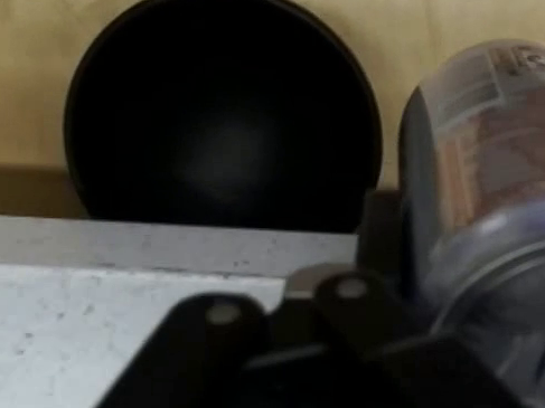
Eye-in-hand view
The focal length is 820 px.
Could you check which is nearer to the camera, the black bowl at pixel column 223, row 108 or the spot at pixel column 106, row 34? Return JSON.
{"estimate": "spot at pixel column 106, row 34"}
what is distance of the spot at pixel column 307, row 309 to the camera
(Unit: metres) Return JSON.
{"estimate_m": 0.127}
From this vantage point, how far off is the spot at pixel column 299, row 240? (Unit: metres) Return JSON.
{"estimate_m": 0.255}
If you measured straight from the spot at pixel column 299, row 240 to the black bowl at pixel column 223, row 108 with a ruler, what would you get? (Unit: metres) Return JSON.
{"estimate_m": 0.109}
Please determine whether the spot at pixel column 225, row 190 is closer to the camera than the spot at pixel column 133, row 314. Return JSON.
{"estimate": false}
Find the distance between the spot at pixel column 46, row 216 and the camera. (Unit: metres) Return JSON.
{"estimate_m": 0.360}
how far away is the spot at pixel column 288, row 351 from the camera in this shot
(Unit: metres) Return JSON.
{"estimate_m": 0.120}
